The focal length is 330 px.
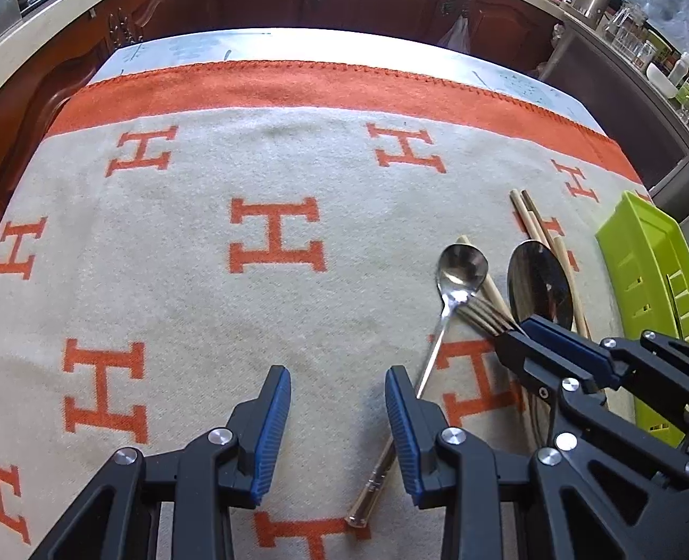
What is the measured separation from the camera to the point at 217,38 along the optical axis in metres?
0.260

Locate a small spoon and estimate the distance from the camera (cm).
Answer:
(462,270), 15.9 cm

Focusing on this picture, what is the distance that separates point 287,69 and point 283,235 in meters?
0.171

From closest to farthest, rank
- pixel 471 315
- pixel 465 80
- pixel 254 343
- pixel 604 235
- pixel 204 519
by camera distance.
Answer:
pixel 204 519, pixel 254 343, pixel 471 315, pixel 604 235, pixel 465 80

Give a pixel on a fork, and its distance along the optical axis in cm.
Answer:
(486, 315), 15.2 cm

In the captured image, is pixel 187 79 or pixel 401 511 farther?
pixel 187 79

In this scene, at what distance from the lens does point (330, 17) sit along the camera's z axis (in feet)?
2.190

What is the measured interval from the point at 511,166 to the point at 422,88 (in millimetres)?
105

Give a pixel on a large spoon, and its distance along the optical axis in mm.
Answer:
(539, 283), 149 mm

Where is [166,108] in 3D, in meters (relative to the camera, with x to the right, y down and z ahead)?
(-0.130, -0.127, 0.191)

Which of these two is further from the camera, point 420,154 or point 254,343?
point 420,154

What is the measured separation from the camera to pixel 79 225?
14.1 centimetres

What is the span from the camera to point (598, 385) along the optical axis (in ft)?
0.347

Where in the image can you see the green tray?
[635, 249]

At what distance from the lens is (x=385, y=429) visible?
0.124 m

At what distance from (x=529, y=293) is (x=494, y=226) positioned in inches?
2.12

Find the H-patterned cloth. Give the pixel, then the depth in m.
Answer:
(268, 164), 0.177 m

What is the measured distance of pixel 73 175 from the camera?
0.506 ft

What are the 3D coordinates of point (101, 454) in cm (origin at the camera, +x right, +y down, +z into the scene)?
(-10.4, 7.5, 9.7)

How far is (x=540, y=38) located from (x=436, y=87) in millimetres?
931

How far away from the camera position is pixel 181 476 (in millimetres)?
60

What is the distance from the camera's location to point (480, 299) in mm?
155
